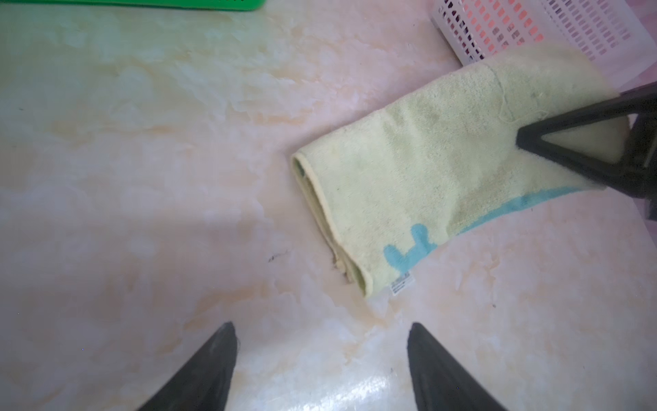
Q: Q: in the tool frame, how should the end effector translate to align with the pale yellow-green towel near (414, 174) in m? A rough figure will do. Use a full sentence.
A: Before approaching the pale yellow-green towel near (414, 174), the arm must first move 0.09 m right and 0.02 m up.
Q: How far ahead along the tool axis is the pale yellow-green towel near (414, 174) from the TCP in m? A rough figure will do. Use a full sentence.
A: The remaining forward travel before the fingers are even with the pale yellow-green towel near (414, 174) is 0.14 m.
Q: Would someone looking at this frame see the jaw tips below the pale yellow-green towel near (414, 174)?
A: Yes.
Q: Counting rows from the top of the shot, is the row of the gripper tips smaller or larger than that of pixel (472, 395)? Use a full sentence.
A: The row number is smaller for the gripper tips.
